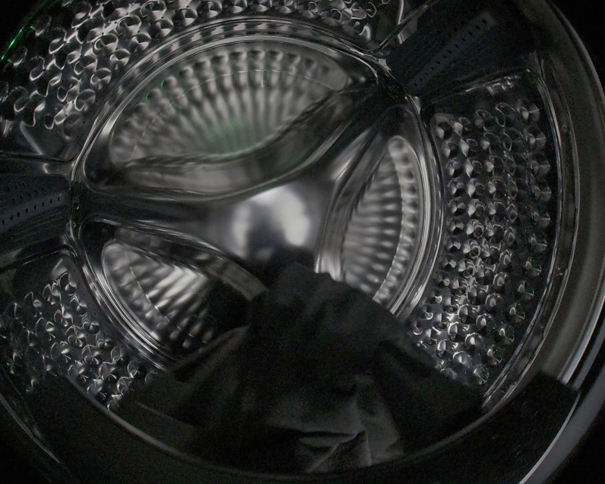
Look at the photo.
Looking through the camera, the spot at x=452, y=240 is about 8.1 inches away.
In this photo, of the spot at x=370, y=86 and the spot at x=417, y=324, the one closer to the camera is the spot at x=370, y=86.
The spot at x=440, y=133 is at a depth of 6.9 inches.
